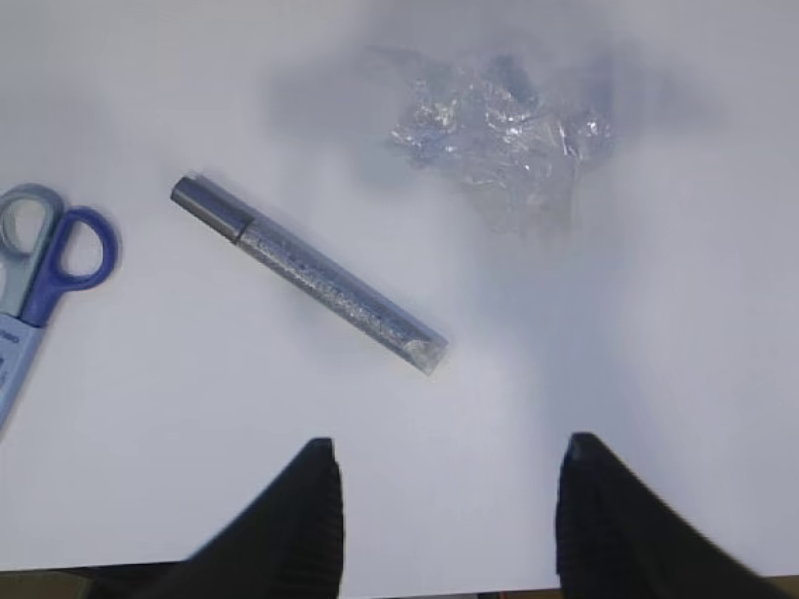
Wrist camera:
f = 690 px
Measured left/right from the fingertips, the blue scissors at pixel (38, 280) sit 0.17 meters to the left.
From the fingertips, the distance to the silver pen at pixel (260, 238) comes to 0.19 meters.
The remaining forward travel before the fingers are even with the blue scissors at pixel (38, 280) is 0.18 meters.
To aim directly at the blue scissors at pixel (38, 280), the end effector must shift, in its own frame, down.
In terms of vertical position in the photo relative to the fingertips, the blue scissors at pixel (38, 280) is further up.
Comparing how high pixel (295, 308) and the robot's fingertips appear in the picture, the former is higher.
